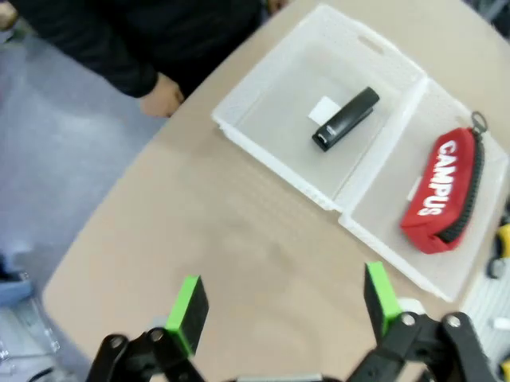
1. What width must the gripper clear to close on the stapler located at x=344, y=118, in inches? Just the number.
1.3
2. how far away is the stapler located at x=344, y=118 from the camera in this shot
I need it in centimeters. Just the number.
40.1
